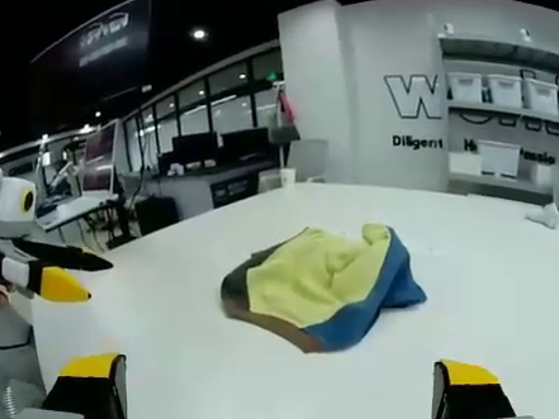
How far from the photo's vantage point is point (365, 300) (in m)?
0.30

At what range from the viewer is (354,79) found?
253.0 cm

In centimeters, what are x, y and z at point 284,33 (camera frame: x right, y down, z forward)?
(6.6, -202.9, 260.1)

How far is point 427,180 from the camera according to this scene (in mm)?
2375

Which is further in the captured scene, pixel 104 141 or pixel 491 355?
pixel 104 141

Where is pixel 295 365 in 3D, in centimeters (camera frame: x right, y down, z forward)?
(1.8, 15.9, 24.2)

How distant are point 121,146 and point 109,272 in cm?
660.3

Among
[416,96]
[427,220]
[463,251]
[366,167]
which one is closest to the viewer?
[463,251]

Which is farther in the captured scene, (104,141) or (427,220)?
(104,141)

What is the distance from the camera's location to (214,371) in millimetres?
239

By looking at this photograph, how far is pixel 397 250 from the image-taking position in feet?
1.14

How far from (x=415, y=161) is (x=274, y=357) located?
264.3cm

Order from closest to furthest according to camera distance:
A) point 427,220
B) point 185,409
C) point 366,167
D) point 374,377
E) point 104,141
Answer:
1. point 185,409
2. point 374,377
3. point 427,220
4. point 104,141
5. point 366,167

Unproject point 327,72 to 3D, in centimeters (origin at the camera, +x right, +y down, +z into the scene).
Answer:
(49.2, -142.1, 249.1)

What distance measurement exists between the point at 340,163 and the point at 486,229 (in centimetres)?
221.0

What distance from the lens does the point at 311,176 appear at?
2.62 m

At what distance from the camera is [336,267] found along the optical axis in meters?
0.38

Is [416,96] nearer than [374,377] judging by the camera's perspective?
No

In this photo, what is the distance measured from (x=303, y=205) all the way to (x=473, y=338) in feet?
2.23

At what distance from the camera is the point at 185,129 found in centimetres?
509.2

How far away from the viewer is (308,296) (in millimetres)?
352

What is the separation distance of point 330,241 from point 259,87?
4047 millimetres

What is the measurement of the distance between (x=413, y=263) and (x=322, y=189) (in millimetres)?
719
